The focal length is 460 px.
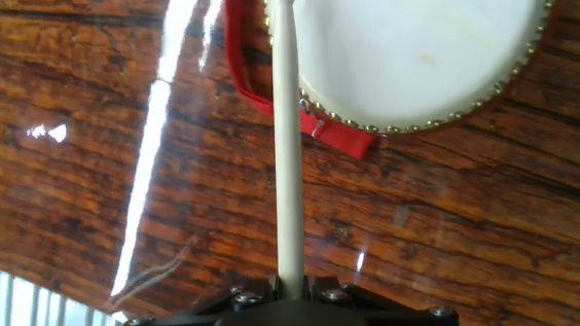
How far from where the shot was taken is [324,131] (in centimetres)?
39.7

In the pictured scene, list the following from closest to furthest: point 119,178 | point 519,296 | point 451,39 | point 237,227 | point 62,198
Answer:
point 451,39 → point 519,296 → point 237,227 → point 119,178 → point 62,198

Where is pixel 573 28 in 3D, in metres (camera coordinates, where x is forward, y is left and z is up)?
(0.331, -0.204, 0.097)

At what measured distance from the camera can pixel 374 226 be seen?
416mm

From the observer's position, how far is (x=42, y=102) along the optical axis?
1.660ft

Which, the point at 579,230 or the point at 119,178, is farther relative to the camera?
the point at 119,178

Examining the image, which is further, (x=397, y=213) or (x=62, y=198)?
(x=62, y=198)

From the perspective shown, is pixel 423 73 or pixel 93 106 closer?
pixel 423 73

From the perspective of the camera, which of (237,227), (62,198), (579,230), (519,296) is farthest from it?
(62,198)

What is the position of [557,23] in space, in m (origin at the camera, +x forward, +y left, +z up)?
(0.333, -0.194, 0.101)

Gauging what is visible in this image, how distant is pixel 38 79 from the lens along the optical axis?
0.501m

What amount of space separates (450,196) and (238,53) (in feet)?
0.724

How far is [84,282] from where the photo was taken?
1.799ft

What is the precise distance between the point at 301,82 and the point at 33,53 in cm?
35.0

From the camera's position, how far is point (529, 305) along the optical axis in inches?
15.28

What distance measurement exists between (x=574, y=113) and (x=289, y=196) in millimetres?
279

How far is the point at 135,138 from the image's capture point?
1.569 feet

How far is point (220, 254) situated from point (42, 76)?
266 millimetres

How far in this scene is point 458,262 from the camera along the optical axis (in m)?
0.399

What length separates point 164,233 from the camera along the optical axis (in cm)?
49.5

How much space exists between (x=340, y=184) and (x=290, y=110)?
0.823 ft

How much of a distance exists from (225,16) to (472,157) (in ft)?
0.803

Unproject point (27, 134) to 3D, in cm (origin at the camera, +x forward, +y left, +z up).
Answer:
(52.3, 29.1, 3.2)
